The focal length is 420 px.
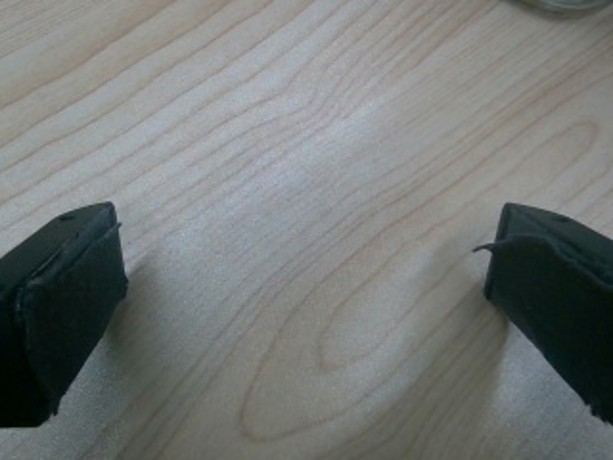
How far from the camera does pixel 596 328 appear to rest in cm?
6.5

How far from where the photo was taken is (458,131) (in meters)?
0.124

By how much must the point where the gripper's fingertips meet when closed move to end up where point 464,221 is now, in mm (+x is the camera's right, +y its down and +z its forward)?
(40, -4, 1)

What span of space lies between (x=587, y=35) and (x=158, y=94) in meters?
0.140

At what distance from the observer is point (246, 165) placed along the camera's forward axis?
11.4 centimetres

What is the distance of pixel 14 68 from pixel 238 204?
8.4 cm

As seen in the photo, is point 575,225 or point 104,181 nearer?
point 575,225

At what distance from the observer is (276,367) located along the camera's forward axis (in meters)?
0.094

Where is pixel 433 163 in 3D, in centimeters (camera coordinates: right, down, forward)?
(3.5, -1.8, 11.9)

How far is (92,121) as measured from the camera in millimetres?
115

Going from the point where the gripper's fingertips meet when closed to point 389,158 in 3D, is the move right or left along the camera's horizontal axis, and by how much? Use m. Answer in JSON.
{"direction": "right", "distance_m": 0.022}

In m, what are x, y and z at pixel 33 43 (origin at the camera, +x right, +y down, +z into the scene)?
(-0.086, -0.059, 0.125)

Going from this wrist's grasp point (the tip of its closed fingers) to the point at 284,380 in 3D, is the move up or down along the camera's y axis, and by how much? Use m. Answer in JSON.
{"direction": "down", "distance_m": 0.032}

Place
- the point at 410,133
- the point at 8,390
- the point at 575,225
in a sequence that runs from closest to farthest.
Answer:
the point at 8,390
the point at 575,225
the point at 410,133

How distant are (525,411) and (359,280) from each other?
0.150 ft

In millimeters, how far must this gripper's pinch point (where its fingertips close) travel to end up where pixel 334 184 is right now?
16

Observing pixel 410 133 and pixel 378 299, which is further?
pixel 410 133

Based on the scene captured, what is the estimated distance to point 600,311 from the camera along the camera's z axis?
6.4 centimetres

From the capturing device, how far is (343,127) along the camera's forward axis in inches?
4.78

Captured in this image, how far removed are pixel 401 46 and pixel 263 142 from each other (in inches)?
2.26

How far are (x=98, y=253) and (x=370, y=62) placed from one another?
0.326 ft

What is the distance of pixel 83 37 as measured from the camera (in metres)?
0.127

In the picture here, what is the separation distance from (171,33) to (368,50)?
0.208ft

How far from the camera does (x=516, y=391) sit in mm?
96

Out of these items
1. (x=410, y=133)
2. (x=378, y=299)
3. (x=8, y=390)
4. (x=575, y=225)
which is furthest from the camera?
(x=410, y=133)

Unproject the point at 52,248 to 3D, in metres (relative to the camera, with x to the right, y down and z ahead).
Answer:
(-0.043, 0.003, 0.067)
